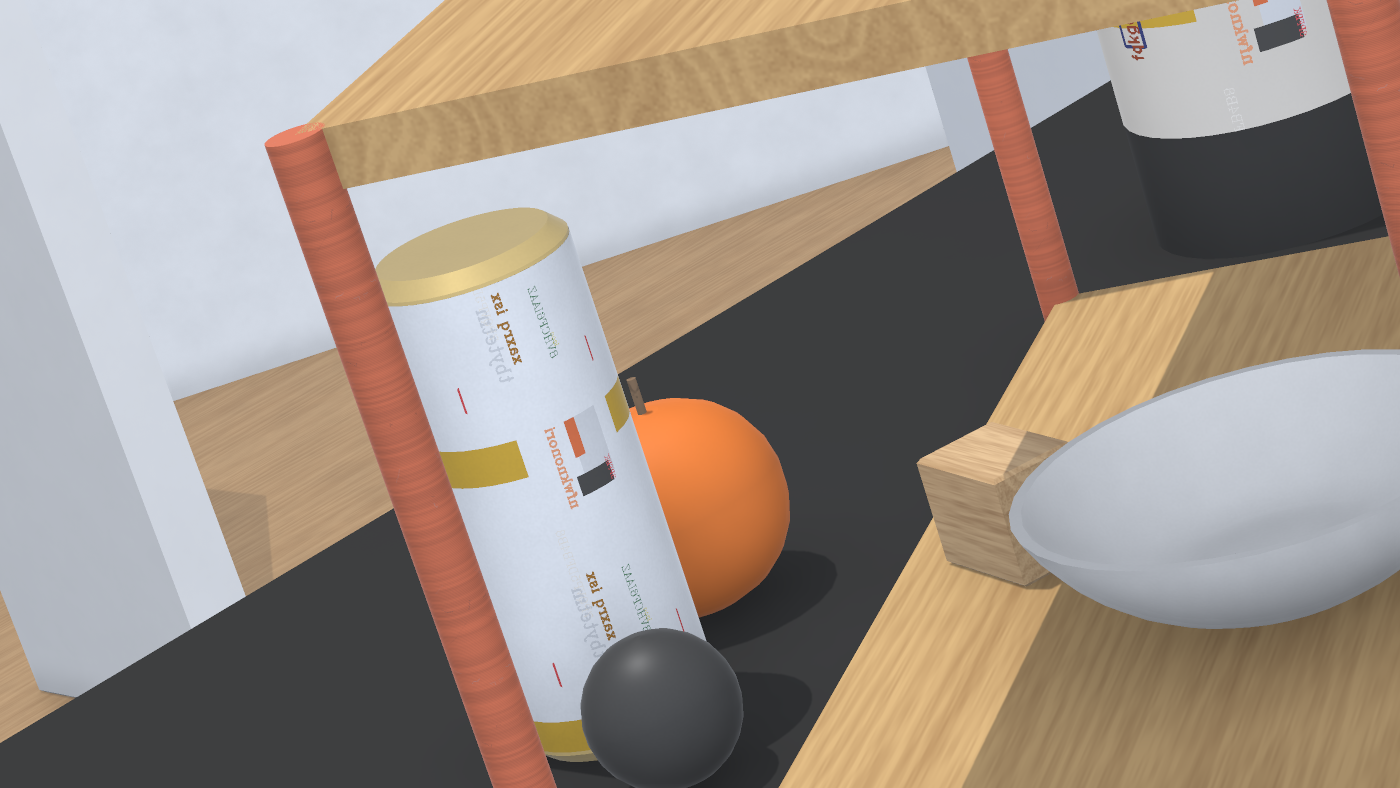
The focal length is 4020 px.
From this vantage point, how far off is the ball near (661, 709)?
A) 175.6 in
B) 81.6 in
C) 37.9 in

C)

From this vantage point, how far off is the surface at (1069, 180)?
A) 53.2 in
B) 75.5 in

A)

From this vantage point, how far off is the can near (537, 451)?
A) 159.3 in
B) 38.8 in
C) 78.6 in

B)

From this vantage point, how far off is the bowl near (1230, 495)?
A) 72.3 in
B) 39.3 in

B)

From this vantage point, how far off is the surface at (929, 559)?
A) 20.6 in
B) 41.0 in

B)

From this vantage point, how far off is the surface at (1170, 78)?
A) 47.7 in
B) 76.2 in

A)

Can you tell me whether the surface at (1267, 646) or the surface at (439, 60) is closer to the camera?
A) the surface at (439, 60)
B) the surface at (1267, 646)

A)

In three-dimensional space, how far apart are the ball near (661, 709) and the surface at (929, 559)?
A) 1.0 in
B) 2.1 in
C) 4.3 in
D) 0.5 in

C)

